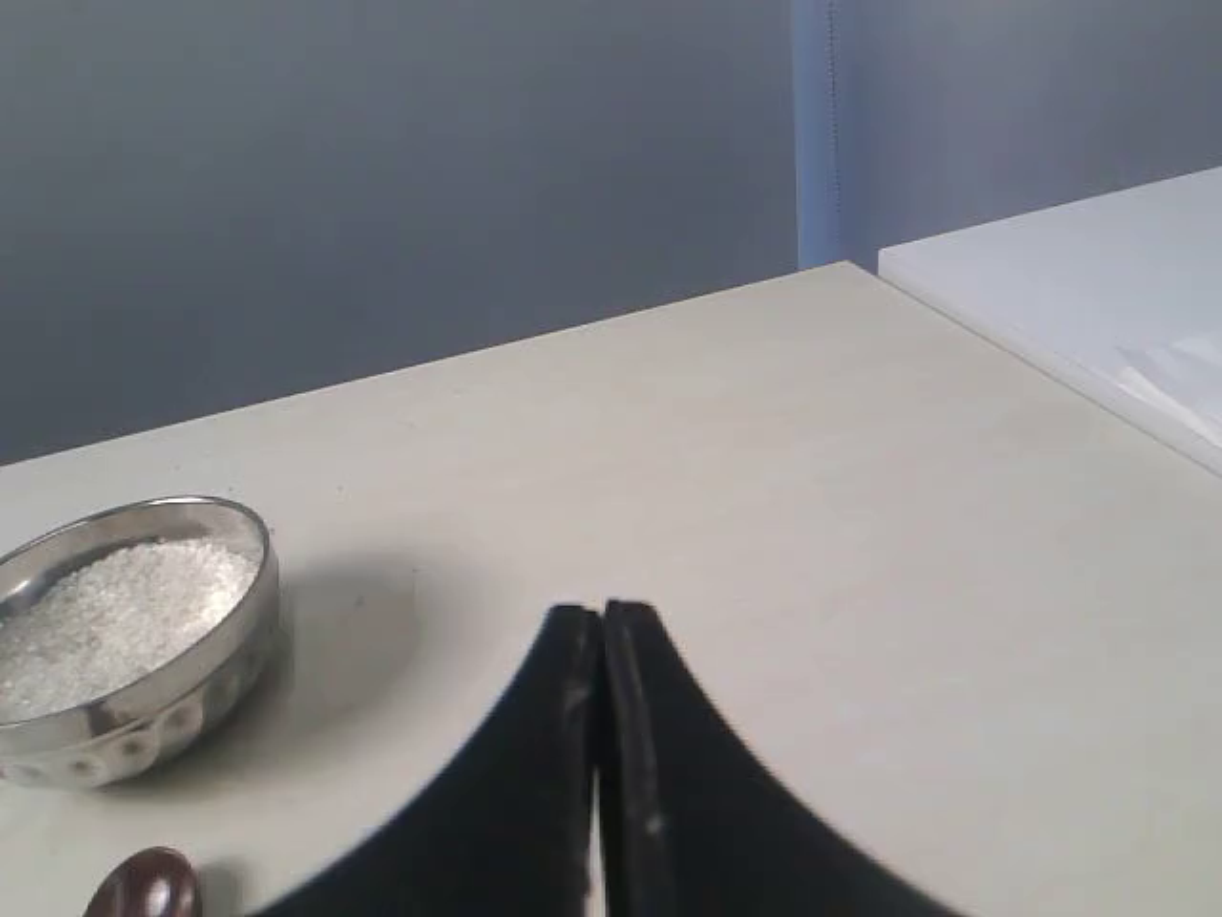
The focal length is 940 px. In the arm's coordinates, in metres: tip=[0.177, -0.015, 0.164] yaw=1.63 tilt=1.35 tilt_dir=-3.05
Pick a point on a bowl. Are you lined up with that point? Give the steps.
Bowl: at (134, 640)
Going straight down, the gripper lands: below the picture
Error right in the picture: about -0.224 m
Error up in the picture: about 0.201 m
Picture right, in the arm's axes = (cos(yaw), sin(yaw)) = (cos(1.63), sin(1.63)) = (-0.059, 0.998)
Picture up, in the arm's axes = (-sin(yaw), cos(yaw)) = (-0.998, -0.059)
Move = error right * picture right + error up * picture up = -0.224 * (-0.059, 0.998) + 0.201 * (-0.998, -0.059) = (-0.187, -0.235) m
Target = tip + move = (0.177, -0.015) + (-0.187, -0.235) = (-0.010, -0.250) m
Distance to move = sqrt((-0.187)^2 + (-0.235)^2) = 0.300 m
Lined up (within 0.02 m)? 0.300 >= 0.02, so no
